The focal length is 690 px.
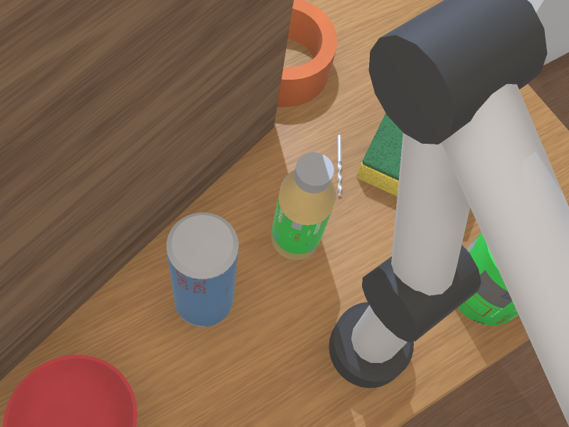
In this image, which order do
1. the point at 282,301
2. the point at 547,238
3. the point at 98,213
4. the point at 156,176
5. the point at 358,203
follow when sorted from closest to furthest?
the point at 547,238, the point at 98,213, the point at 156,176, the point at 282,301, the point at 358,203

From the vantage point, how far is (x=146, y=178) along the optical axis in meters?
0.55

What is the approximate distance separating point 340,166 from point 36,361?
1.103 feet

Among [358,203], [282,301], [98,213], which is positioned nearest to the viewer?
[98,213]

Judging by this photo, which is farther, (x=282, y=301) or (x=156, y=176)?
(x=282, y=301)

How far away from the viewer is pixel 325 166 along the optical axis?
0.54 m

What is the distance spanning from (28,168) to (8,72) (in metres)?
0.08

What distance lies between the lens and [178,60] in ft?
1.51

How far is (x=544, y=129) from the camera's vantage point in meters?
0.74

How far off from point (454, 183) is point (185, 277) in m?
0.23

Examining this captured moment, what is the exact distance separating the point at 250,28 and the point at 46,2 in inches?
8.35

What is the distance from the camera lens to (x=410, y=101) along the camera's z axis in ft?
1.01

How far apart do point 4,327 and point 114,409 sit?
0.12 metres

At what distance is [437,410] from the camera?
1460 millimetres

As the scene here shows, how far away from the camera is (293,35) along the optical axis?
0.76m

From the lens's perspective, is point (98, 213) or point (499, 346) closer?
point (98, 213)

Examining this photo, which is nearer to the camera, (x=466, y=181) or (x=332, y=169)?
(x=466, y=181)

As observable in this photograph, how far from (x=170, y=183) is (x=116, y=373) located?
163 millimetres

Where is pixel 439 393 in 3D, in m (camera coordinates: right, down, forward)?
(0.138, 0.160, 0.613)

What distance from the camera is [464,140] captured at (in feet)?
1.00

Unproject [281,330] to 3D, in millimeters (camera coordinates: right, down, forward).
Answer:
(-3, 105, 623)

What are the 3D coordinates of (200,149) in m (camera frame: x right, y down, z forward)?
(-0.072, -0.055, 0.595)

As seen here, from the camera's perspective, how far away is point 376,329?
51.7 cm
